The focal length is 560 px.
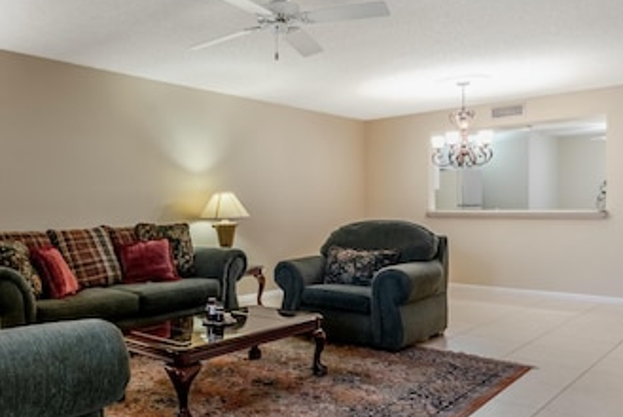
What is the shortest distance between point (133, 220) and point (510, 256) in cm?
461

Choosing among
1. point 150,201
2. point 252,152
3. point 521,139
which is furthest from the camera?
point 521,139

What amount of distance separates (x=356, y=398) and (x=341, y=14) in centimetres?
212

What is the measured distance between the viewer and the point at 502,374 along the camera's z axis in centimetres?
376

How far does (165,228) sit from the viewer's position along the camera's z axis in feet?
16.1

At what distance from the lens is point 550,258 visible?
7.03 meters

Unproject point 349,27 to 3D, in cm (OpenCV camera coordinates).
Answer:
(24, -127, 410)

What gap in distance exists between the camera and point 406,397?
3237 mm

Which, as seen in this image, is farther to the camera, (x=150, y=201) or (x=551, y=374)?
(x=150, y=201)

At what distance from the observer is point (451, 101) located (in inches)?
281

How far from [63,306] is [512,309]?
4.57m

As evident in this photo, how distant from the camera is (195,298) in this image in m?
4.35

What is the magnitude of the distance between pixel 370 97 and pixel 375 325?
325 centimetres

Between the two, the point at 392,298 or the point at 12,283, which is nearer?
the point at 12,283

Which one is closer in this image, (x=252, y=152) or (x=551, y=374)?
(x=551, y=374)

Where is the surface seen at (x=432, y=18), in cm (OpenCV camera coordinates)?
(78, -128, 403)

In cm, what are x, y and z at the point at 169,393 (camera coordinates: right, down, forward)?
(-84, 108, 314)

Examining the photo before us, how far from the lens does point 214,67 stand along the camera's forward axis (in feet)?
16.3

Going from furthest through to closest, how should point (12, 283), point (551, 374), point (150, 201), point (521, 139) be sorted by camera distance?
point (521, 139) → point (150, 201) → point (551, 374) → point (12, 283)

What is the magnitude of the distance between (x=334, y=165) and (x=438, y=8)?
403 centimetres

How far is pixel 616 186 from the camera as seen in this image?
6.67 metres

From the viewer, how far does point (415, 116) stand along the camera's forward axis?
7916mm

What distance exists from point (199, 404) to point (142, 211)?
2.72 meters
